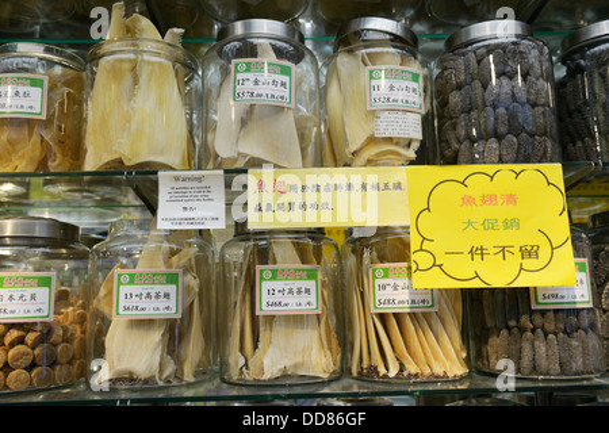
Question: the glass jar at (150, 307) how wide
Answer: around 22 centimetres

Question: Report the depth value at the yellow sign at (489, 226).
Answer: around 149 centimetres

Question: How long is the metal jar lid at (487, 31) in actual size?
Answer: around 17 centimetres

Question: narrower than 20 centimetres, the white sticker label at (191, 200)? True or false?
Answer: true

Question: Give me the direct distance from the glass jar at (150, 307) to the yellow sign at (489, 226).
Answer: around 61 centimetres

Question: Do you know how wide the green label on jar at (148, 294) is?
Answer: around 12 centimetres

